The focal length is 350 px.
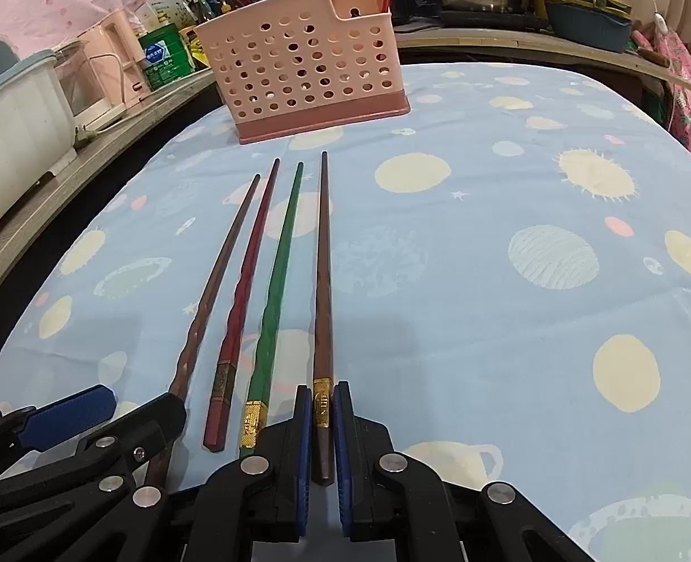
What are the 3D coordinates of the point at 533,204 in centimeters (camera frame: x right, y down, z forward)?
(11.1, -4.7, 18.1)

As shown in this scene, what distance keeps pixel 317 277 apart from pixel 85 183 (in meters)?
0.351

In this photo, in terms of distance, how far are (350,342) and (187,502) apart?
0.093 m

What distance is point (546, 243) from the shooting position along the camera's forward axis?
159 millimetres

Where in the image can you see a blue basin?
[586,23]

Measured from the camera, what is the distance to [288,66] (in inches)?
11.20

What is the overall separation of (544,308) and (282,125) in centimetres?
30.3

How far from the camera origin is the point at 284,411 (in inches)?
4.99

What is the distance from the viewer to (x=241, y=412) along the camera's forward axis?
0.129m

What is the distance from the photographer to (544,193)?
0.187 m

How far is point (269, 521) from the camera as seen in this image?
0.059m

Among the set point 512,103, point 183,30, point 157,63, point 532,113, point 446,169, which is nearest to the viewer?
point 446,169

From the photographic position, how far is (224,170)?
12.07 inches

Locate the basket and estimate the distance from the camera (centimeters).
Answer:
(304,62), 28.1 centimeters

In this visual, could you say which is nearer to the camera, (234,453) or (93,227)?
(234,453)

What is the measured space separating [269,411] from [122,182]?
441mm

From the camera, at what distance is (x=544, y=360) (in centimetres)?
11.8

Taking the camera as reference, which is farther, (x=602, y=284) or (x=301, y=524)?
(x=602, y=284)

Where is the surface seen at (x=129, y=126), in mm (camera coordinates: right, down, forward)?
(-293, -224, 384)
